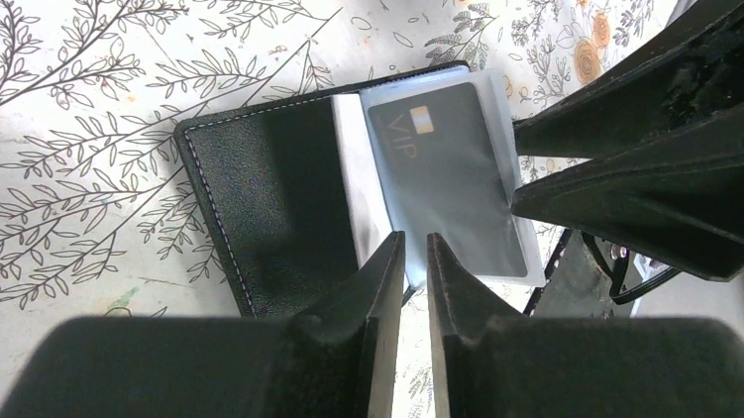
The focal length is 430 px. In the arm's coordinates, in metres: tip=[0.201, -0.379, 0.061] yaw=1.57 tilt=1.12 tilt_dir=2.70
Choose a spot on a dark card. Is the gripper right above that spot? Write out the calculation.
Dark card: pixel (447, 170)
Spot straight below the gripper: (350, 234)
Offset right in the picture ~ 0.026 m
Offset up in the picture ~ 0.027 m
Picture right, in the arm's axes = (cos(yaw), sin(yaw)) = (cos(1.57), sin(1.57)) = (0.001, 1.000)
Picture up, in the arm's axes = (-sin(yaw), cos(yaw)) = (-1.000, 0.001)
Move = offset right * picture right + offset up * picture up = 0.026 * (0.001, 1.000) + 0.027 * (-1.000, 0.001) = (-0.027, 0.026) m
New position = tip + move = (0.201, -0.379) + (-0.027, 0.026) = (0.174, -0.353) m
Length of the move = sqrt((-0.027)**2 + 0.026**2) = 0.037 m
Lined up (within 0.02 m)? 0.037 >= 0.02, so no
